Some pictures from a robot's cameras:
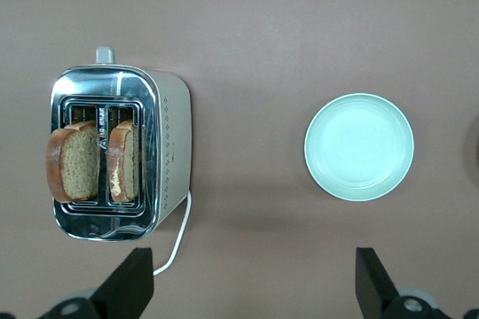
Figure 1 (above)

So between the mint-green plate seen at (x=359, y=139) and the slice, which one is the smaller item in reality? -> The slice
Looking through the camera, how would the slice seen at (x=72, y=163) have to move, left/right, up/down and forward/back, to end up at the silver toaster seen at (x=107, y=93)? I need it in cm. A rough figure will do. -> Right: 4 cm, then up: 9 cm, then forward: 2 cm
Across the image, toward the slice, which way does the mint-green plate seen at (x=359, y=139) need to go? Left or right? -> Left
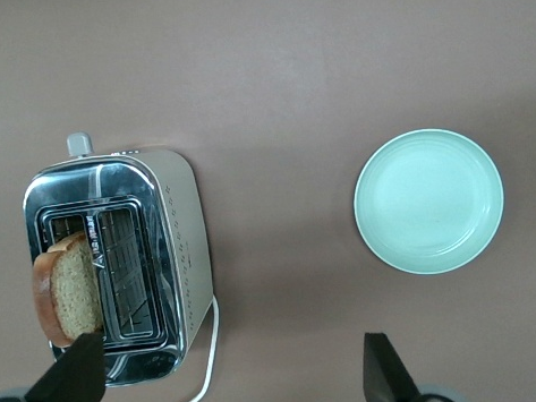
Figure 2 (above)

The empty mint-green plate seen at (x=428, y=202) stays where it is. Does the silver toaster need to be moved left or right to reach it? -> Right
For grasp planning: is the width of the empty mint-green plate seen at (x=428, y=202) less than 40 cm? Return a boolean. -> True
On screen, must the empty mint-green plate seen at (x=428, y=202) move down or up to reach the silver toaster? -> Down
